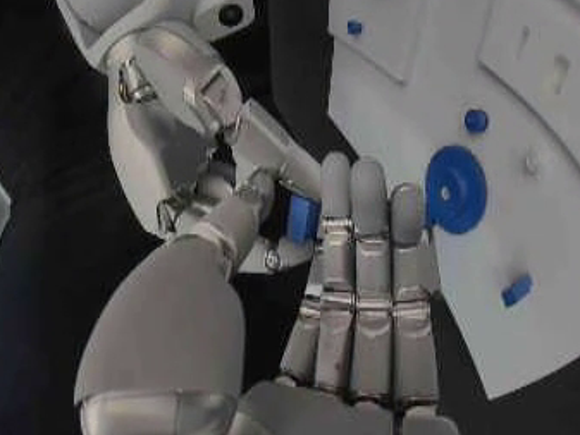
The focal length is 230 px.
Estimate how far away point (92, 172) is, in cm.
107.6
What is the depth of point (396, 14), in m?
0.147
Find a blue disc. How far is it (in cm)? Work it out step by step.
Pixel: (455, 179)
Opposite edges: (456, 147), (456, 232)
Size in pixels = 232 - 147 = 85 px
Actual size ≈ 5.5 cm
Distance from the camera = focal length * actual size / size in pixels = 230 * 5.5 / 85 = 14.9 cm
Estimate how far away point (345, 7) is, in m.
0.206
